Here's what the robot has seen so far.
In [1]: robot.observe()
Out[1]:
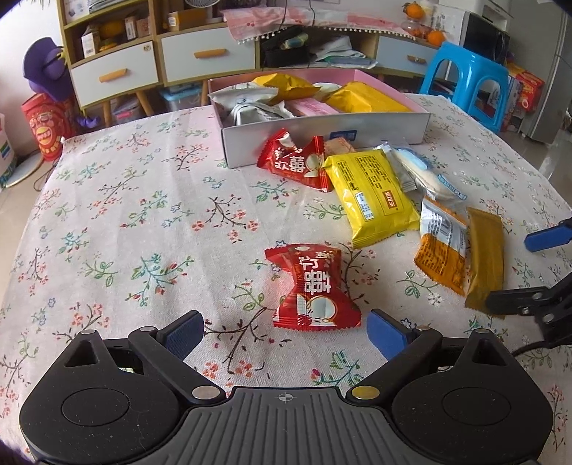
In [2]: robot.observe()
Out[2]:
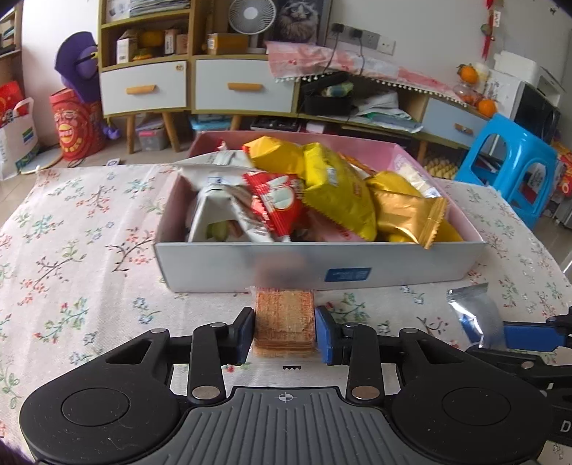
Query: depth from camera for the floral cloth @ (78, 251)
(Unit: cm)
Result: 19.4 centimeters
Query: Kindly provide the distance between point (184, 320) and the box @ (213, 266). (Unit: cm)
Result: 4.3 centimeters
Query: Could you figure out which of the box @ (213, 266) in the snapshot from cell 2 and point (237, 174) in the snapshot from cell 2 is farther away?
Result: Point (237, 174) in the snapshot from cell 2
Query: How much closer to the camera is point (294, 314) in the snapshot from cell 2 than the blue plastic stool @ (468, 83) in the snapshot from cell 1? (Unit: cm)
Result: 67.3 centimeters
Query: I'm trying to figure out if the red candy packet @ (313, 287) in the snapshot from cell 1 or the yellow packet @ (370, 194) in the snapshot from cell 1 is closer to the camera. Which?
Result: The red candy packet
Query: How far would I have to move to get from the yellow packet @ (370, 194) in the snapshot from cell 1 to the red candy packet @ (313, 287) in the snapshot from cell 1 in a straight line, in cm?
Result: 9.8 centimeters
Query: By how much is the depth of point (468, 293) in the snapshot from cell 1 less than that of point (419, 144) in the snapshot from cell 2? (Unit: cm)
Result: 96.5 centimeters
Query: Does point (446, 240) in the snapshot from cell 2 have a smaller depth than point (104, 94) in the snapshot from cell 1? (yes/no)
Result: Yes
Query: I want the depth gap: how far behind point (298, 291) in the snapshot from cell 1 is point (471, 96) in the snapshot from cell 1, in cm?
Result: 69.1 centimeters
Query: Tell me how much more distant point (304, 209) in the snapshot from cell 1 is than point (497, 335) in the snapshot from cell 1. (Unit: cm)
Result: 8.3 centimeters
